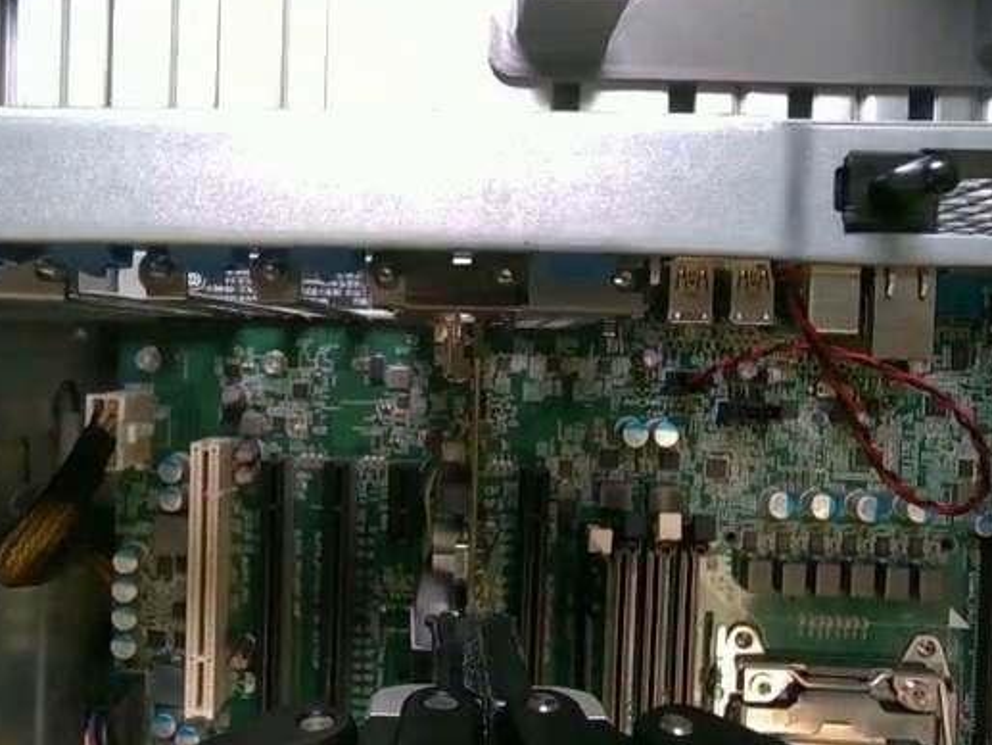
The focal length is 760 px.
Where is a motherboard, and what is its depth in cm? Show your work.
Pixel: (705, 548)
Endpoints: (118, 516), (987, 545)
Apparent size = √((987 − 118)² + (545 − 516)²) = 869 px
True size ≈ 27.6 cm
Depth = focal length × true size ÷ apparent size = 760 × 27.6 ÷ 869 = 24.1 cm
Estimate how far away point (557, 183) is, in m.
0.089
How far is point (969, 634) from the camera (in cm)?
23.4
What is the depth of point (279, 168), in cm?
9.1
